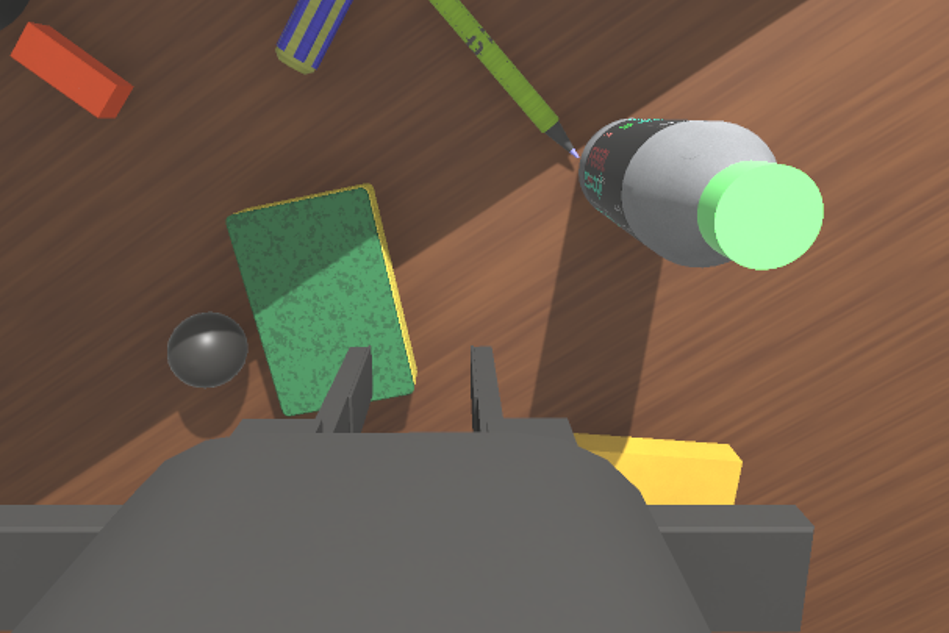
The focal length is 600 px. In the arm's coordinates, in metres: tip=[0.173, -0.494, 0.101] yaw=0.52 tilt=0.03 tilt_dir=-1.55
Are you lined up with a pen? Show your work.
Pen: pixel (483, 47)
Going straight down, the gripper lands at: (442, 242)
Gap right in the image ~ 0.022 m
Gap up in the image ~ 0.098 m
Image right, in the arm's axes = (cos(yaw), sin(yaw)) = (cos(0.52), sin(0.52)) = (0.868, 0.497)
Image up, in the arm's axes = (-sin(yaw), cos(yaw)) = (-0.497, 0.868)
Move = gap right * image right + gap up * image up = 0.022 * (0.868, 0.497) + 0.098 * (-0.497, 0.868) = (-0.030, 0.096) m
Goal = tip + move = (0.173, -0.494) + (-0.030, 0.096) = (0.143, -0.398) m
Distance to move = sqrt((-0.030)**2 + 0.096**2) = 0.101 m
Lined up (within 0.02 m)? 0.101 >= 0.02, so no
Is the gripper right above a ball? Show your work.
Ball: pixel (207, 350)
Going straight down, the gripper lands at: (442, 242)
Gap right in the image ~ -0.117 m
Gap up in the image ~ -0.047 m
Image right, in the arm's axes = (cos(yaw), sin(yaw)) = (cos(0.52), sin(0.52)) = (0.868, 0.497)
Image up, in the arm's axes = (-sin(yaw), cos(yaw)) = (-0.497, 0.868)
Move = gap right * image right + gap up * image up = -0.117 * (0.868, 0.497) + (-0.047) * (-0.497, 0.868) = (-0.078, -0.099) m
Goal = tip + move = (0.173, -0.494) + (-0.078, -0.099) = (0.095, -0.593) m
Distance to move = sqrt((-0.078)**2 + (-0.099)**2) = 0.126 m
Lined up (within 0.02 m)? 0.126 >= 0.02, so no
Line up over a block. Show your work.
Block: pixel (671, 468)
Going straight down, the gripper lands at: (442, 242)
Gap right in the image ~ 0.126 m
Gap up in the image ~ -0.124 m
Image right, in the arm's axes = (cos(yaw), sin(yaw)) = (cos(0.52), sin(0.52)) = (0.868, 0.497)
Image up, in the arm's axes = (-sin(yaw), cos(yaw)) = (-0.497, 0.868)
Move = gap right * image right + gap up * image up = 0.126 * (0.868, 0.497) + (-0.124) * (-0.497, 0.868) = (0.171, -0.045) m
Goal = tip + move = (0.173, -0.494) + (0.171, -0.045) = (0.344, -0.539) m
Distance to move = sqrt(0.171**2 + (-0.045)**2) = 0.177 m
Lined up to begin with (within 0.02 m)? 0.177 >= 0.02, so no
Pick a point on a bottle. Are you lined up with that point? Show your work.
Bottle: pixel (701, 193)
Going straight down, the gripper lands at: (442, 242)
Gap right in the image ~ 0.084 m
Gap up in the image ~ 0.043 m
Image right, in the arm's axes = (cos(yaw), sin(yaw)) = (cos(0.52), sin(0.52)) = (0.868, 0.497)
Image up, in the arm's axes = (-sin(yaw), cos(yaw)) = (-0.497, 0.868)
Move = gap right * image right + gap up * image up = 0.084 * (0.868, 0.497) + 0.043 * (-0.497, 0.868) = (0.052, 0.079) m
Goal = tip + move = (0.173, -0.494) + (0.052, 0.079) = (0.225, -0.415) m
Distance to move = sqrt(0.052**2 + 0.079**2) = 0.095 m
Lined up (within 0.02 m)? 0.095 >= 0.02, so no
